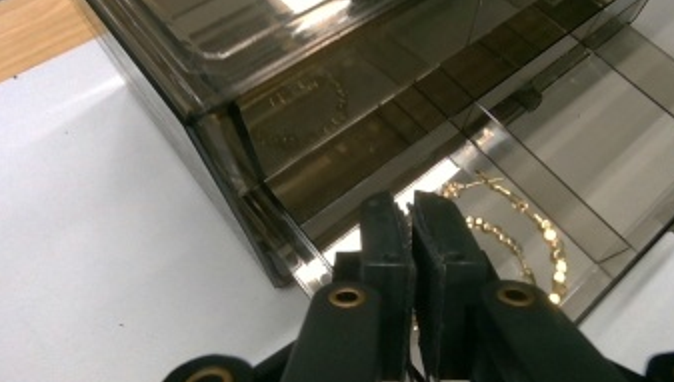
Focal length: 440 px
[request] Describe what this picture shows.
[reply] A black gripper is in front of a see-through plastic organizer whose open drawer holds a piece of chain jewelry.
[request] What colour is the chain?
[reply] Gold
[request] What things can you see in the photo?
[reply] A black gripper, a clear tinted plastic organizer with an open drawer, a chain, a white surface and a bit of wood.
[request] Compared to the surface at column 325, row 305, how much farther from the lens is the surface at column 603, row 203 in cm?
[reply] It's 11 cm deeper.
